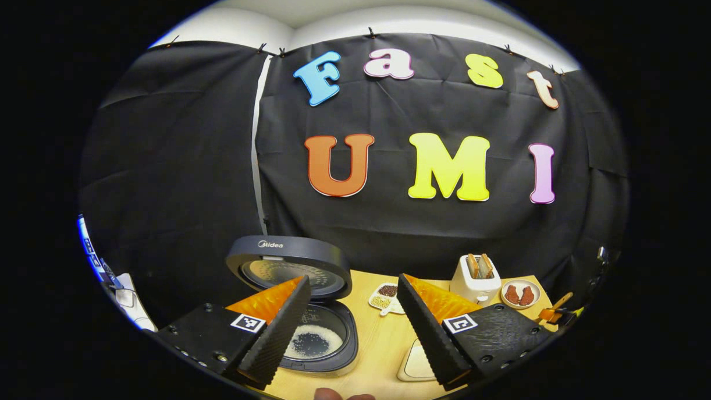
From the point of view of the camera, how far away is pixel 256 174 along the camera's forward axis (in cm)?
84.0

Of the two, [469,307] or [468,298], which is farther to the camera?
[468,298]

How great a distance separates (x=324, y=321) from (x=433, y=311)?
15.38 inches

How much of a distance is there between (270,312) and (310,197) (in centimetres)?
76.9

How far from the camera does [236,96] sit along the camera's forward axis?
2.031ft

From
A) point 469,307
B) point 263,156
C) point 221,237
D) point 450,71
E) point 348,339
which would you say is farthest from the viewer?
point 263,156

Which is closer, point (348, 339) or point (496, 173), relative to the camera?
point (348, 339)

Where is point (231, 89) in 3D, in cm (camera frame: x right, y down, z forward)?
(-59.8, -59.5, 57.8)

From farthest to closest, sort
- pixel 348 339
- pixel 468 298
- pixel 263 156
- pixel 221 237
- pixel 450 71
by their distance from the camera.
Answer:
pixel 263 156, pixel 221 237, pixel 450 71, pixel 468 298, pixel 348 339

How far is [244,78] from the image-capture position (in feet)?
1.997

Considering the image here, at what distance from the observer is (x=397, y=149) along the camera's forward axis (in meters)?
0.703

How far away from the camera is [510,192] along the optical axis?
571mm

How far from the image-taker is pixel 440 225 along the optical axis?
0.685m

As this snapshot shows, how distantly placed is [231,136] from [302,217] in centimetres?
56.2

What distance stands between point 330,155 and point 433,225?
21.44 inches

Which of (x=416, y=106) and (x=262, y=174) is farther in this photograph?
(x=262, y=174)

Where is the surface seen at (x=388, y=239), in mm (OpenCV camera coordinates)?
(138, 187, 745)

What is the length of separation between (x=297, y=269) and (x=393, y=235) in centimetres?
51.8

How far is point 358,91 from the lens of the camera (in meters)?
0.681

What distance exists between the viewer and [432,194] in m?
0.695

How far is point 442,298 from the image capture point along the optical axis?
3.71 inches

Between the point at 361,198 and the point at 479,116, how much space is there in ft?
2.145

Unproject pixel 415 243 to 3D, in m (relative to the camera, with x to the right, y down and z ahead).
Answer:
(0.243, 0.204, 0.713)
